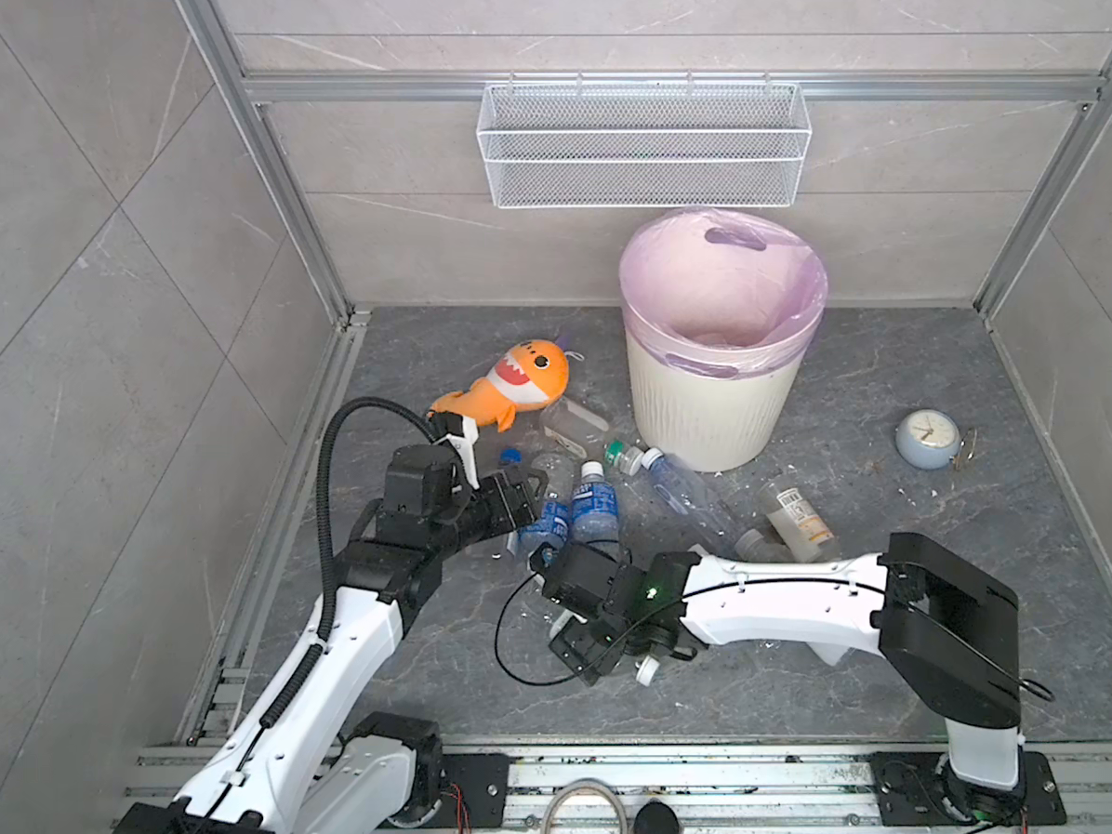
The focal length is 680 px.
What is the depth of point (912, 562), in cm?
48.7
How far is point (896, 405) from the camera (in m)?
1.099
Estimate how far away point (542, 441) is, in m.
1.044
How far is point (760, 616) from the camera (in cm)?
54.3
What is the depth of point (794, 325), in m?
0.799
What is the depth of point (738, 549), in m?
0.902
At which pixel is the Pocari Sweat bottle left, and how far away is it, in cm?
(551, 527), 89.2 cm
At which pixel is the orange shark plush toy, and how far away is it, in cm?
(529, 375), 101.7 cm
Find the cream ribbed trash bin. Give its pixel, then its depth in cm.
(685, 418), 90.4 cm
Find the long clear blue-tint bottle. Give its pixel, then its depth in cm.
(679, 483), 94.5 cm
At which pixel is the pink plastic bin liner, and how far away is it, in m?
(726, 294), 1.017 m
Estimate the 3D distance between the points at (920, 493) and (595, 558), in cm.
57.0
